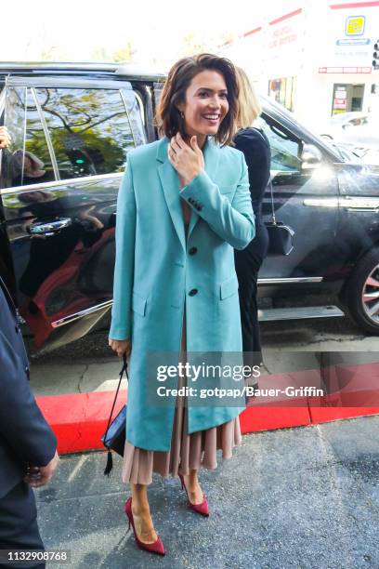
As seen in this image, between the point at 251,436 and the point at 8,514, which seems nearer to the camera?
the point at 8,514

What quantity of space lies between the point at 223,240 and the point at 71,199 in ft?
4.33

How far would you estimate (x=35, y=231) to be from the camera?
2.67m

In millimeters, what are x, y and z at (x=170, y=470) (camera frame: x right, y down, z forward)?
(-76, 743, 1925)

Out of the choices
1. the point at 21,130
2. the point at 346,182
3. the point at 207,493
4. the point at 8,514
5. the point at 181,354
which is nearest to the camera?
the point at 8,514

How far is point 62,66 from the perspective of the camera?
290 centimetres

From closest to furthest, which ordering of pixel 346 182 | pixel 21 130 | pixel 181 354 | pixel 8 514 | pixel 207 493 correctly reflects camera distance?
pixel 8 514 < pixel 181 354 < pixel 207 493 < pixel 21 130 < pixel 346 182

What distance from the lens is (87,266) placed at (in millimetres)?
2887

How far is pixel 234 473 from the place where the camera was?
2395 mm

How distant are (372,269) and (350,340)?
59 centimetres

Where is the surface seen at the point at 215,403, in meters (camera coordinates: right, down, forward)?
(0.10, 0.46, 1.88)

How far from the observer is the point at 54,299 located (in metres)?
2.82

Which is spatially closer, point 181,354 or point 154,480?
point 181,354

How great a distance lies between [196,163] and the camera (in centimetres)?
162

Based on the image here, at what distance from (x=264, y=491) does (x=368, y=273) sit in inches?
73.7

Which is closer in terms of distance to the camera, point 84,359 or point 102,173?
point 102,173

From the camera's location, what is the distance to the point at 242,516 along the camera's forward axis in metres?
2.13

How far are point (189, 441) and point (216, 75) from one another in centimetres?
137

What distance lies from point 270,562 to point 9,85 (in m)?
2.71

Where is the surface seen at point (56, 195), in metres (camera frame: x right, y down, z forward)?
(-0.76, -0.50, 2.74)

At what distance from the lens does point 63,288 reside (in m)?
2.84

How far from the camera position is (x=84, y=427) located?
2.57 m

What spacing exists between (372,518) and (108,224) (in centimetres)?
205
